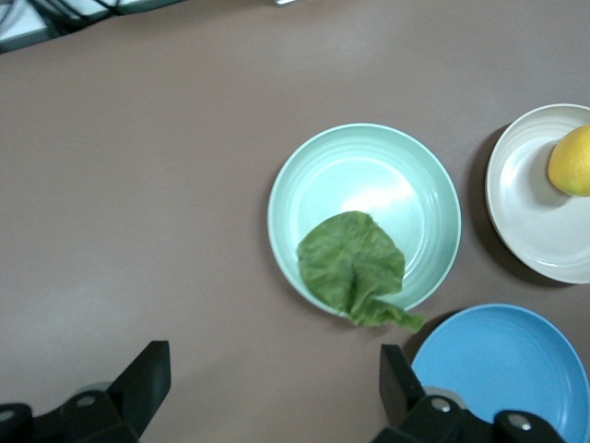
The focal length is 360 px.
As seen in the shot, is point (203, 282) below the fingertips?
No

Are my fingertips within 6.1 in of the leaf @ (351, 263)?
No

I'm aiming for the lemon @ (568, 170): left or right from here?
Right

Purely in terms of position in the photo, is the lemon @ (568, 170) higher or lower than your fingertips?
Higher

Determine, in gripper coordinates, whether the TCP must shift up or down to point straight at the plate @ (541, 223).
Up

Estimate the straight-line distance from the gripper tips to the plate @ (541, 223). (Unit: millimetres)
381 mm

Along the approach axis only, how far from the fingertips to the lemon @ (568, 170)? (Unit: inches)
8.9 in

